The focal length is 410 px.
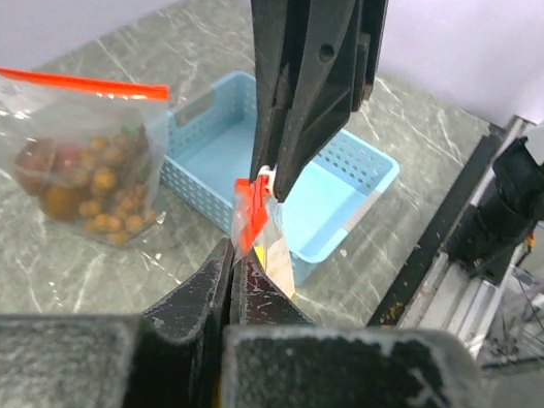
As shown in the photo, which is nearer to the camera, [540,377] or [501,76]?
[501,76]

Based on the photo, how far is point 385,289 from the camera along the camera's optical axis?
1.708 feet

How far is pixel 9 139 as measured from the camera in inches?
17.12

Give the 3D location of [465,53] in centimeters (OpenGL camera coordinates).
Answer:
(35.8, 28.0, -75.8)

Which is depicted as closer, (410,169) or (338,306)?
(338,306)

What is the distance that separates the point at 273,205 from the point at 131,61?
653 millimetres

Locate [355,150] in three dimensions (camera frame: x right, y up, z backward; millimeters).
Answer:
(117, 76, -574)

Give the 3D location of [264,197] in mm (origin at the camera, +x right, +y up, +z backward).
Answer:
(-4, 3, -213)

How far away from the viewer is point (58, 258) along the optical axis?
491 mm

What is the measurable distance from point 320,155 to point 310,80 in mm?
426

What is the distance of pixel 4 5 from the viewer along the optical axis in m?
0.608

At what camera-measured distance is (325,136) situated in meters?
0.239

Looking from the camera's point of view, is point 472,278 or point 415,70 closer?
point 472,278

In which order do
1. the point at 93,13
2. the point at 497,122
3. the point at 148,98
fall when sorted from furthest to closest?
1. the point at 497,122
2. the point at 93,13
3. the point at 148,98

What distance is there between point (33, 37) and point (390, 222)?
67.0cm

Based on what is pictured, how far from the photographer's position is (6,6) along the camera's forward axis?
2.002ft

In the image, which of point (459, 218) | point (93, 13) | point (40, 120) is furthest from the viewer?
point (93, 13)

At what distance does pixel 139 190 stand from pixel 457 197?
477 mm

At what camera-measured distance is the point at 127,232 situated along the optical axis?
0.474m

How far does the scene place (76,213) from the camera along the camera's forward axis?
1.593ft

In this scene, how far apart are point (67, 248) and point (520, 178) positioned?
0.559 m

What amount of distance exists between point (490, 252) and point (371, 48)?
0.428 meters

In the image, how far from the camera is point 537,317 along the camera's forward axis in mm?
957
